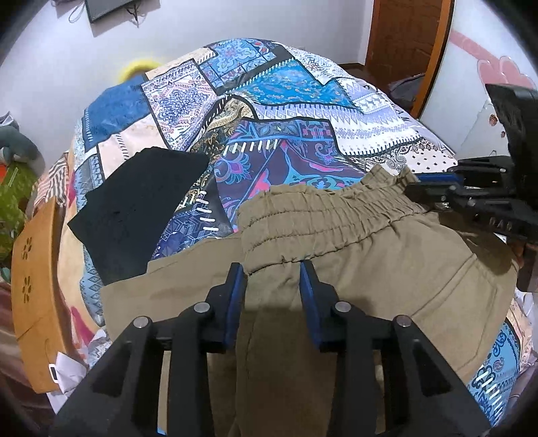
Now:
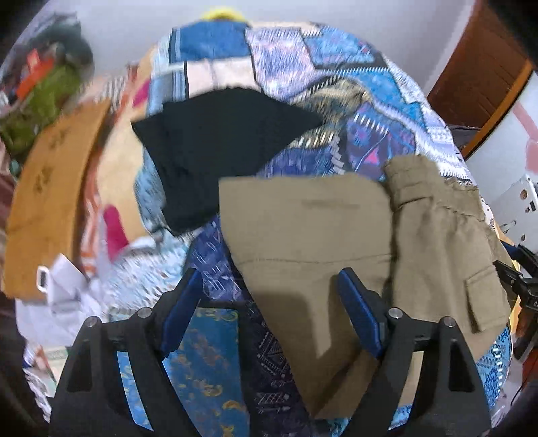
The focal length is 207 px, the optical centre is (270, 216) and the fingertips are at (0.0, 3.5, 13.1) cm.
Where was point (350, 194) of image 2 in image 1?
[196, 272]
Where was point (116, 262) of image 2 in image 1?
[92, 352]
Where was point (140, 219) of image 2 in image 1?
[90, 316]
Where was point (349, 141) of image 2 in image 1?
[221, 185]
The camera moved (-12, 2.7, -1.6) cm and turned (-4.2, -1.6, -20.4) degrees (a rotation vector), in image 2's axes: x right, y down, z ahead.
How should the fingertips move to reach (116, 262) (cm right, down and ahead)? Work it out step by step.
Same point in image 1: (92, 352)
Lens distortion: too large to triangulate
Depth ≈ 19.9 cm
Right of the camera ≈ -18.9 cm
Down from the camera ≈ 5.6 cm
Offset = (right, down, depth) − fingertips = (-18.9, 5.6, 19.9) − (0.0, 3.5, 13.1) = (-18.9, 2.1, 6.8) cm
Between the fingers? no
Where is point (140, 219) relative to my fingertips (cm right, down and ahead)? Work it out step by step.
Same point in image 1: (90, 316)
Lens distortion: too large to triangulate
Depth ≈ 21.1 cm
Right of the camera ≈ -15.4 cm
Down from the camera ≈ 0.3 cm
Offset = (right, down, depth) − fingertips = (-15.4, 0.3, 21.1) − (0.0, 3.5, 13.1) = (-15.4, -3.2, 8.0) cm
Between the fingers? no
